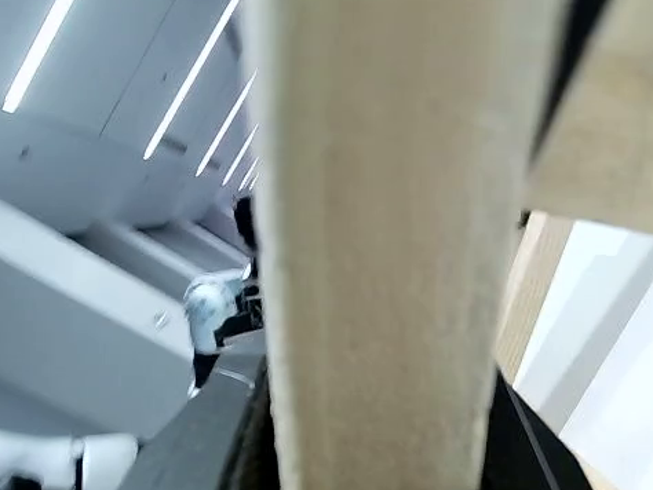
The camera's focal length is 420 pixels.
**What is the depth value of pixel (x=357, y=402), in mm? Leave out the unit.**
54

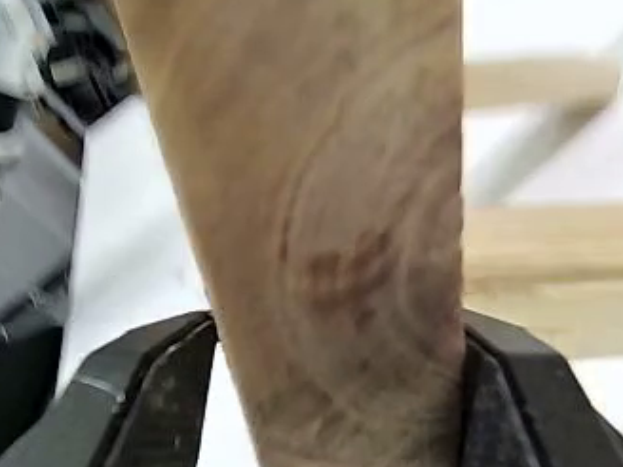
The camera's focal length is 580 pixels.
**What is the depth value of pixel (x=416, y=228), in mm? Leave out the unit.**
75

